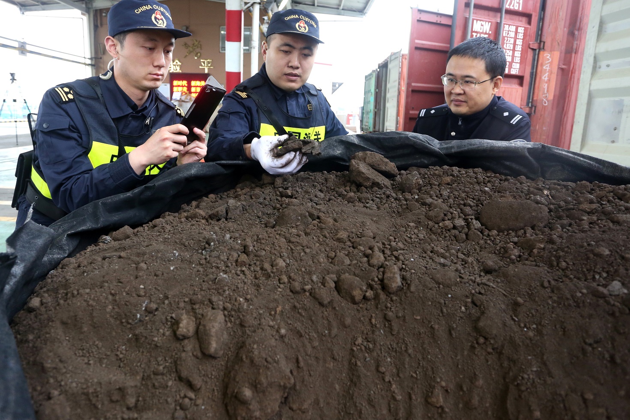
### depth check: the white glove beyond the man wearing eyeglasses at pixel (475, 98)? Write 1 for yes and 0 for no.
0

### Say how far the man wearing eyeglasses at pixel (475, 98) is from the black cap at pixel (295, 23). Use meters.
0.71 m

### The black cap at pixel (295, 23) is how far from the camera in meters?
1.62 m

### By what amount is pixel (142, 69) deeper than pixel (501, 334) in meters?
0.58 m

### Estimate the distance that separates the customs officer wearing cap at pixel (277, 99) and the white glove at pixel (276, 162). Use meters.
0.65 m

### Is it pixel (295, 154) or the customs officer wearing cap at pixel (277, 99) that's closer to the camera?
pixel (295, 154)

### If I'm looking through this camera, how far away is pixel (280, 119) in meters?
1.85 m

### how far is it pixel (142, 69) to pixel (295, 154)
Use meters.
0.58 m

